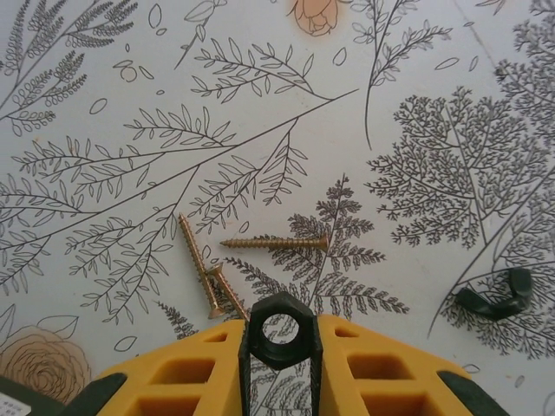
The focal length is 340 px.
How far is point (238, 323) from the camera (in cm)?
8.6
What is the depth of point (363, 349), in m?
0.071
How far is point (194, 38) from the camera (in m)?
0.126
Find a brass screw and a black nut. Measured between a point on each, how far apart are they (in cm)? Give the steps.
Brass screw: at (217, 311), depth ≈ 12.5 cm
Black nut: at (278, 355), depth ≈ 9.2 cm
Offset across the image ≈ 2.2 cm
Depth offset = 12.5 - 9.2 = 3.3 cm
Total distance = √(offset across the image² + depth offset²) = √(2.2² + 3.3²) = 4.0 cm
